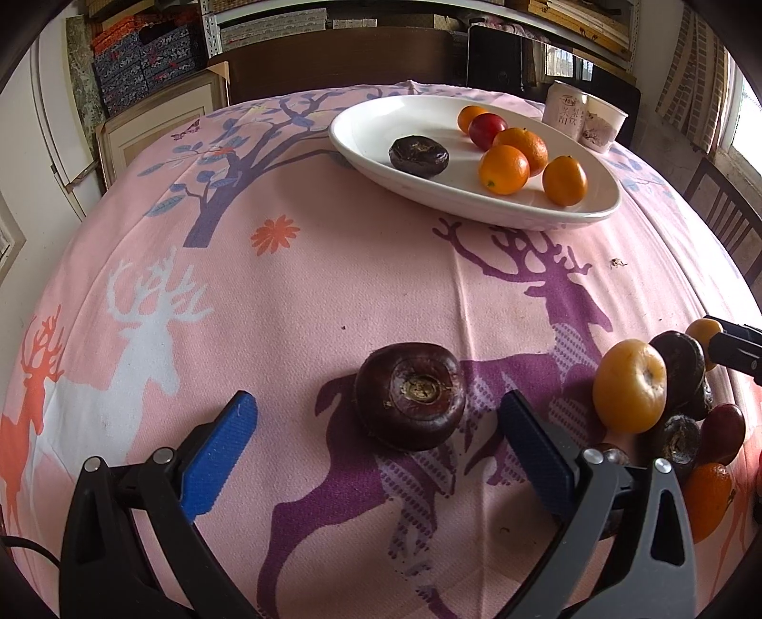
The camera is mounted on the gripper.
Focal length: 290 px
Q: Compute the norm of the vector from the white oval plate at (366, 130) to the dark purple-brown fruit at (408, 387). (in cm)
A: approx. 23.9cm
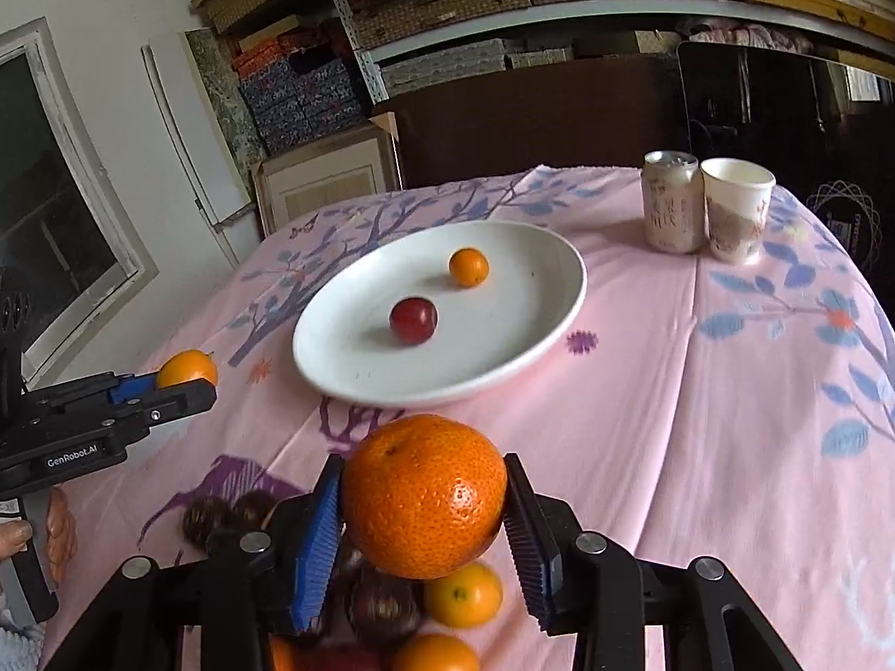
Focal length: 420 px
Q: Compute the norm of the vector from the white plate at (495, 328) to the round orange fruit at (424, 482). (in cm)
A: approx. 25.1cm
